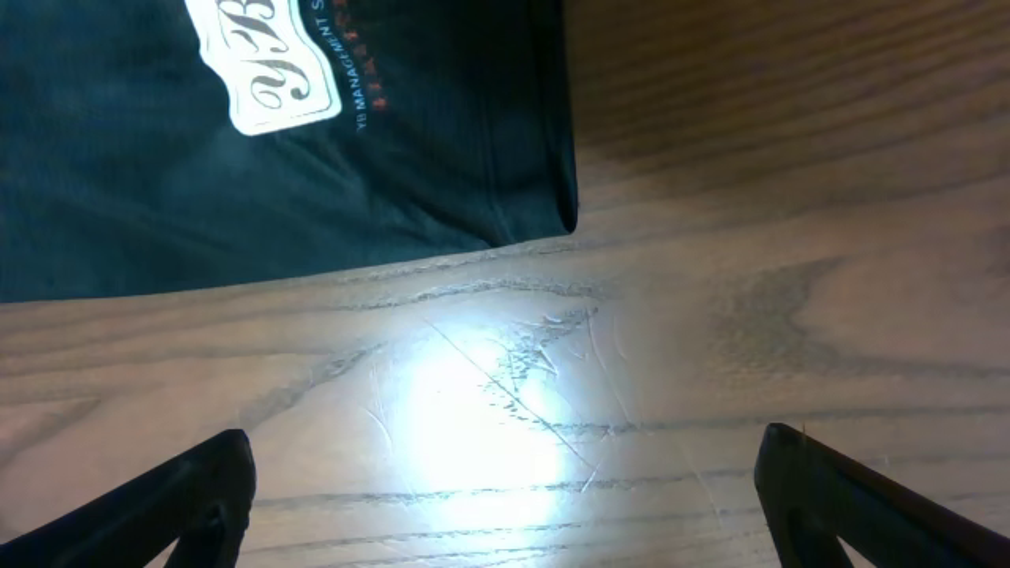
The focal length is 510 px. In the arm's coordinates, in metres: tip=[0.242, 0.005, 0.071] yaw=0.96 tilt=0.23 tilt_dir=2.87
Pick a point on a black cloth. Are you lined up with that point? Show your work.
Black cloth: at (160, 204)
Going straight down, the gripper lands at: (520, 329)
Error right in the picture ≈ -0.127 m
Error up in the picture ≈ 0.043 m
Picture right, in the arm's axes = (cos(yaw), sin(yaw)) = (cos(0.96), sin(0.96)) = (0.574, 0.819)
Picture up, in the arm's axes = (-sin(yaw), cos(yaw)) = (-0.819, 0.574)
Move = error right × picture right + error up × picture up = -0.127 × (0.574, 0.819) + 0.043 × (-0.819, 0.574) = (-0.108, -0.079) m
New position = tip + move = (0.242, 0.005) + (-0.108, -0.079) = (0.134, -0.074) m
Length of the move = √((-0.108)² + (-0.079)²) = 0.134 m
Lined up (within 0.02 m)? 0.134 ≥ 0.02, so no
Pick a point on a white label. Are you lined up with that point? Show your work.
White label: at (261, 52)
Going straight down, the gripper lands at: (520, 329)
Error right in the picture ≈ -0.084 m
Error up in the picture ≈ 0.091 m
Picture right, in the arm's axes = (cos(yaw), sin(yaw)) = (cos(0.96), sin(0.96)) = (0.574, 0.819)
Picture up, in the arm's axes = (-sin(yaw), cos(yaw)) = (-0.819, 0.574)
Move = error right × picture right + error up × picture up = -0.084 × (0.574, 0.819) + 0.091 × (-0.819, 0.574) = (-0.123, -0.017) m
New position = tip + move = (0.242, 0.005) + (-0.123, -0.017) = (0.119, -0.012) m
Length of the move = √((-0.123)² + (-0.017)²) = 0.124 m
Lined up (within 0.02 m)? 0.124 ≥ 0.02, so no
